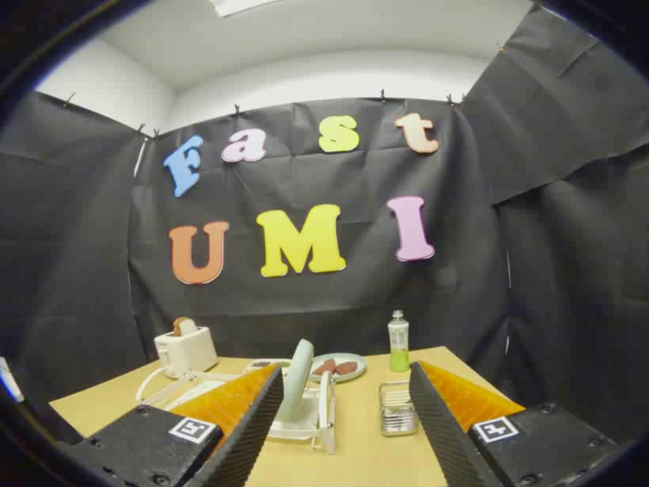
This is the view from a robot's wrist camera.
Q: Estimate the distance that separates the green bottle at <397, 341> and the white toaster at <185, 348>. Round it. Say it as you would aloud.
A: Sixty-eight centimetres
Q: Estimate the distance that separates the spot at <474, 267> and the white dish rack at <310, 418>. Round it. Say it as you would aloud.
A: Ninety-three centimetres
Q: Estimate the distance that separates the spot at <392, 335> and the spot at <438, 230>. Round it. Say it as you would aloud.
A: Fifty-nine centimetres
